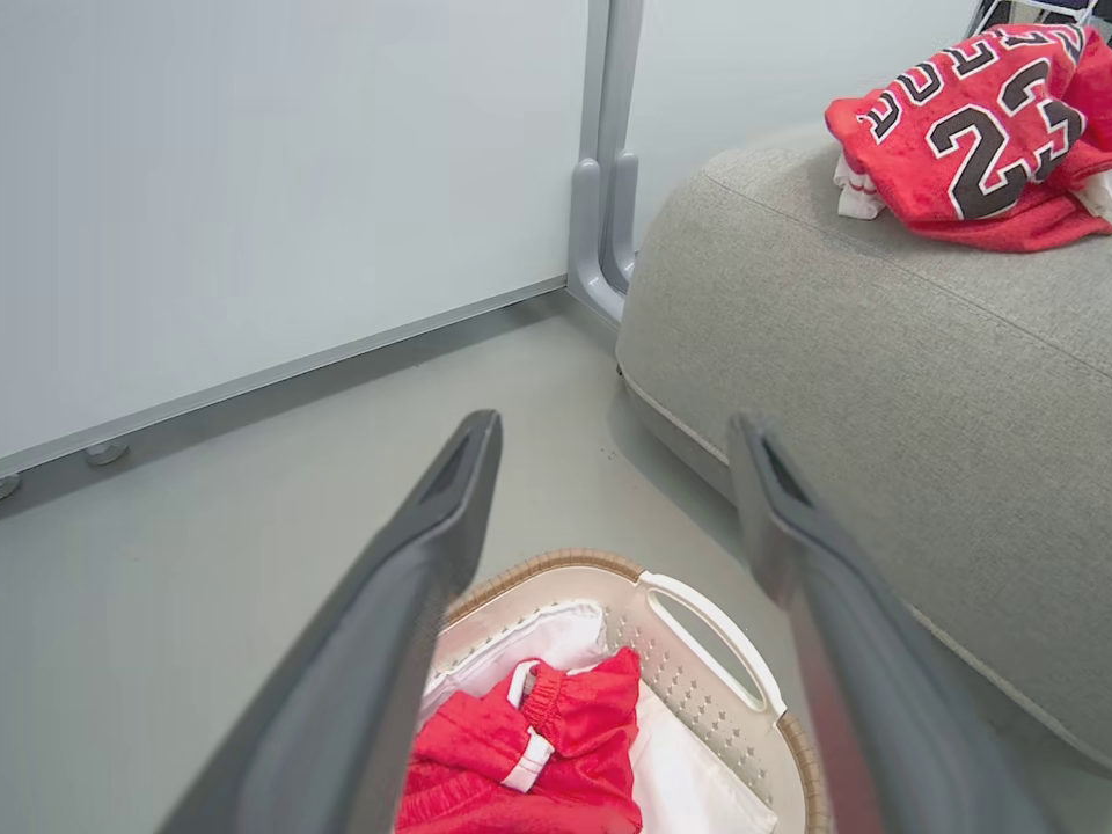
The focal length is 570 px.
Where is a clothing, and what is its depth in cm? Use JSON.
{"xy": [1017, 114], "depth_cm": 32.8}
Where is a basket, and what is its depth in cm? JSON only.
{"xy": [744, 725], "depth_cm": 34.4}
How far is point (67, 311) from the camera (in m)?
0.440
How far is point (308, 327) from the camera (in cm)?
58.8
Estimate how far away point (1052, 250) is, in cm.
35.3
